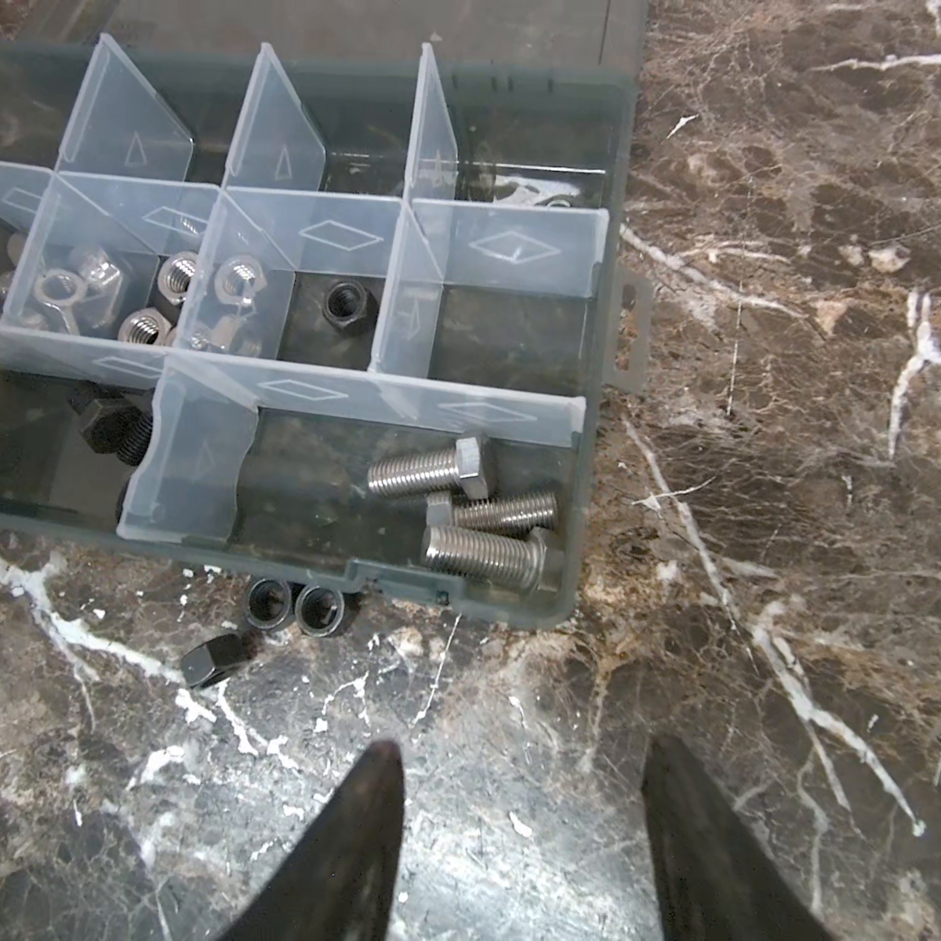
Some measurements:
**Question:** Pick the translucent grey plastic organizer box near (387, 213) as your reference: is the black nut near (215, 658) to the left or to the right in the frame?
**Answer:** Left

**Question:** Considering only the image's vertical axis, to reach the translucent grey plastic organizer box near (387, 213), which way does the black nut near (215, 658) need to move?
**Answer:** Up

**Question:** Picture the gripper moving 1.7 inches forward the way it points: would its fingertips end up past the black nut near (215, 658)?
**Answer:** No

